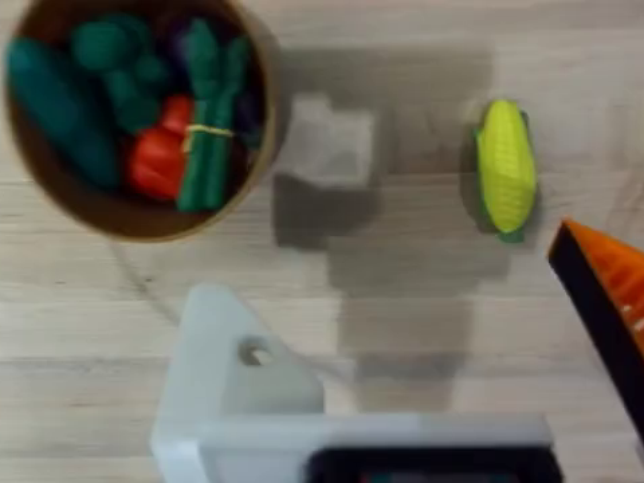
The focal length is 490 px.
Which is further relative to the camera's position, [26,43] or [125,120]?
[125,120]

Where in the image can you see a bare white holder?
(230,376)

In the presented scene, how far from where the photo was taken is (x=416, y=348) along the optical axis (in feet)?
1.17

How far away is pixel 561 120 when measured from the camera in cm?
34.6

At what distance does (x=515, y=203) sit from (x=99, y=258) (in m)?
0.30

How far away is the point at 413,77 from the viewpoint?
1.145ft

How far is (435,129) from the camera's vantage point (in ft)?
1.15

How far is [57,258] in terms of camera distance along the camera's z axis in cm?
36.3

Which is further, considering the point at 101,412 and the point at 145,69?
the point at 101,412

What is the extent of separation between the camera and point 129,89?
0.28 m

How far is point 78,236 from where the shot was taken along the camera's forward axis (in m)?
0.36

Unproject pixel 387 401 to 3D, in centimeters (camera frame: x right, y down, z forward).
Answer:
(4.8, 11.9, 36.0)

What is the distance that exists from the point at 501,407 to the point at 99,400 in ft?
0.98

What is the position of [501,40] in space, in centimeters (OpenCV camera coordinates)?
(12.6, -14.1, 34.6)

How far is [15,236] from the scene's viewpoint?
364 mm

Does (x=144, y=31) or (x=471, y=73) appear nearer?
(x=144, y=31)

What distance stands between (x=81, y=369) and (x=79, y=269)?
0.250 feet

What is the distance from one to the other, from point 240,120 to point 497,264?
205mm
